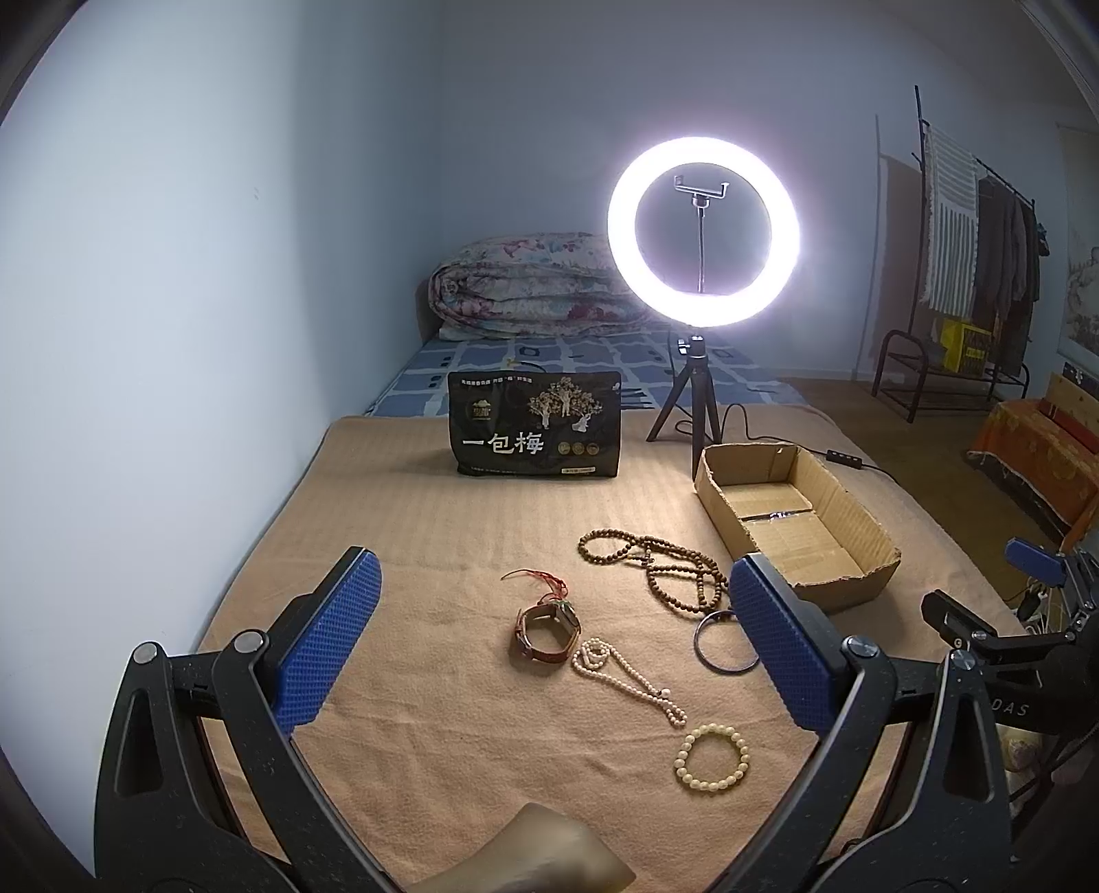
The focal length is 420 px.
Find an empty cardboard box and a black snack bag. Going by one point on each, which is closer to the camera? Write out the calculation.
Empty cardboard box: at (853, 543), depth: about 40.5 cm
Black snack bag: at (537, 422), depth: about 57.8 cm
Comparison: 40.5 < 57.8
Closer: empty cardboard box
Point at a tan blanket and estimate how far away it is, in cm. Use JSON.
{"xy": [446, 537], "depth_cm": 48.2}
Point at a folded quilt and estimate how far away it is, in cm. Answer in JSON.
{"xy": [528, 287], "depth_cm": 125.6}
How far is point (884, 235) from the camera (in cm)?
156.6
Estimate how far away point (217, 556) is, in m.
0.370
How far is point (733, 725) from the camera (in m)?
0.260
